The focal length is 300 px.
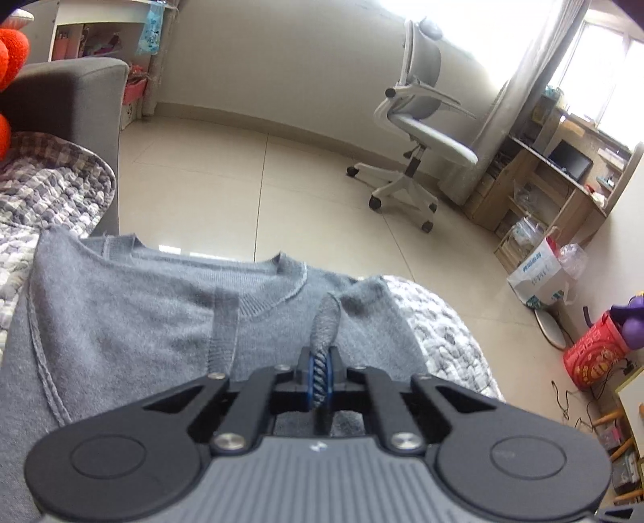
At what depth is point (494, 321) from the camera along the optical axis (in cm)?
113.7

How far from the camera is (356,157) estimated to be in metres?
1.931

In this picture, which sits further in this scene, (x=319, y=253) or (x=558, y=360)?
(x=558, y=360)

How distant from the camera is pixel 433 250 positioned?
1.372m

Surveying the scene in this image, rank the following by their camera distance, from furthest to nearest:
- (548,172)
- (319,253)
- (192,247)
1. (548,172)
2. (319,253)
3. (192,247)

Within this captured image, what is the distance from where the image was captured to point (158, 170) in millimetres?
1088

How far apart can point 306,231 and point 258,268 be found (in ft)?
2.720

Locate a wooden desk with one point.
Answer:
(575, 209)

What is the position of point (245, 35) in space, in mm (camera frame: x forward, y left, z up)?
(1282, 419, 1458)

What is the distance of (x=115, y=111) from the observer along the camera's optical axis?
40.3 centimetres

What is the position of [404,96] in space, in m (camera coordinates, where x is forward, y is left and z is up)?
(1.150, -0.404, 0.862)

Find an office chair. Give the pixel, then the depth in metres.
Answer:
[418, 133], 1.223 metres

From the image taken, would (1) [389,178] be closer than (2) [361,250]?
No

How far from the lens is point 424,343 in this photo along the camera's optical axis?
0.886ft

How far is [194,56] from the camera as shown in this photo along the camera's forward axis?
4.315 ft

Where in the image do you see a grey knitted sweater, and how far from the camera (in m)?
[121,322], 0.170 m

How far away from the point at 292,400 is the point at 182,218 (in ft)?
3.232

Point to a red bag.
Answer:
[591,357]

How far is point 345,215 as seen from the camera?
129.1 cm

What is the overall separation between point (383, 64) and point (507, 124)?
92.0 centimetres

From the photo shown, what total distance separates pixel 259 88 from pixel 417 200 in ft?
3.836
